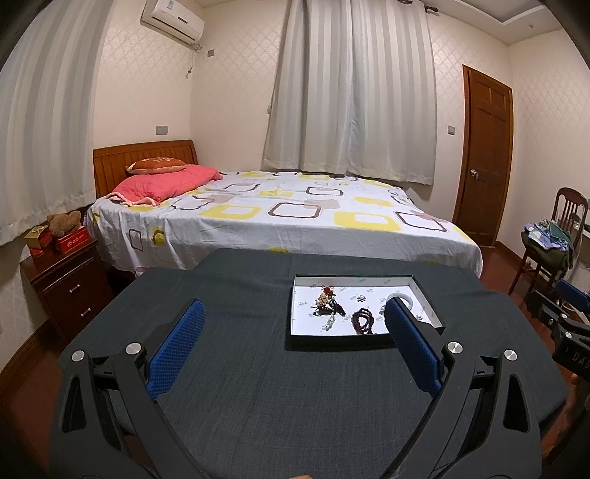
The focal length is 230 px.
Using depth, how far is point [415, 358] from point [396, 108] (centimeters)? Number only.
221.3

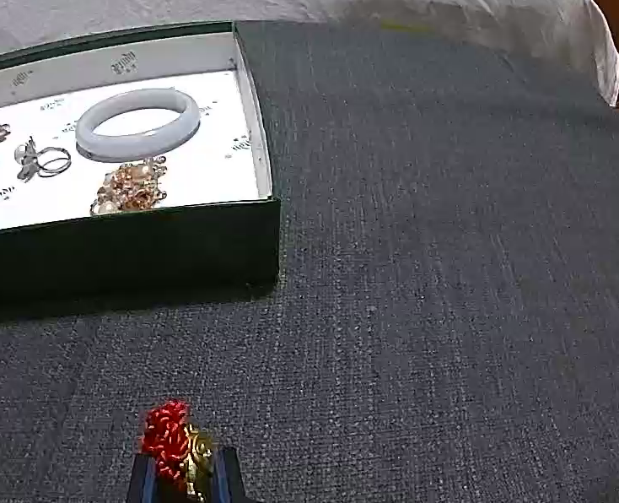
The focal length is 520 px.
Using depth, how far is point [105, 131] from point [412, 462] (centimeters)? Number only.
23.5

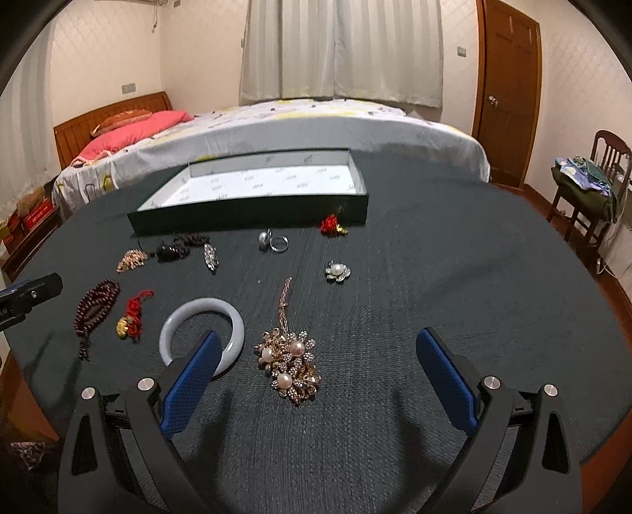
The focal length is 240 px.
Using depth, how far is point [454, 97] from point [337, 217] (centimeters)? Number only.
214.9

